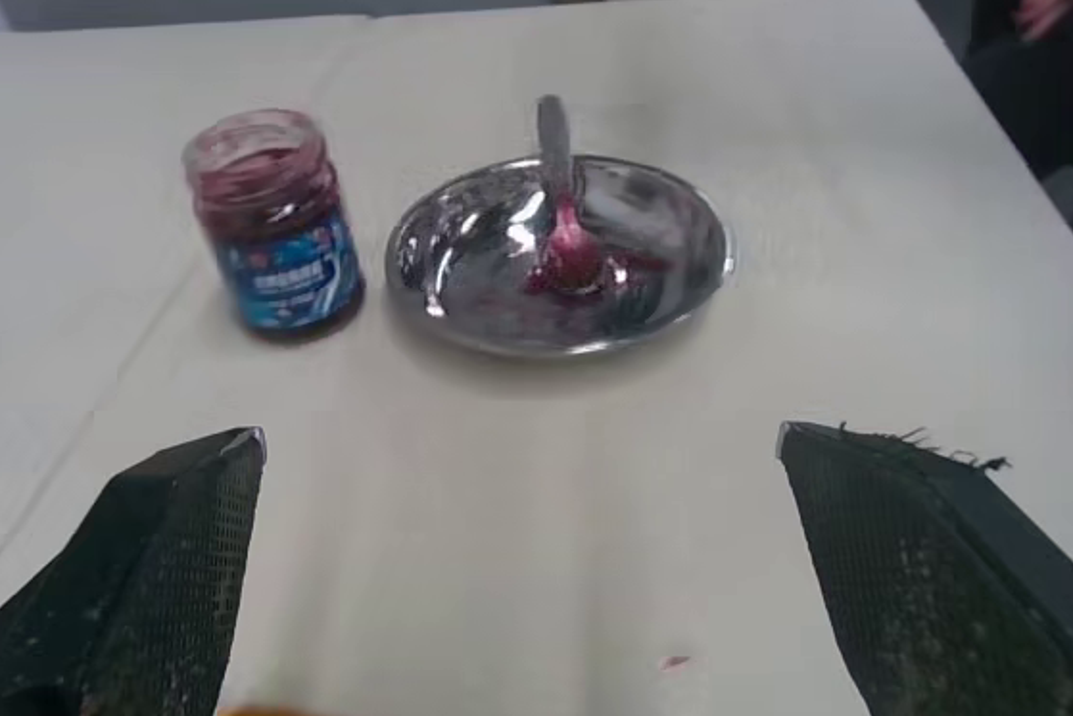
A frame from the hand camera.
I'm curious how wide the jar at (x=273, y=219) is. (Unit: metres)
Just about 0.052m.

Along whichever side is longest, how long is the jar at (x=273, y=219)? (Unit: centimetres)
8.8cm.

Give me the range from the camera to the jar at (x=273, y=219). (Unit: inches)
10.9in, roughly.

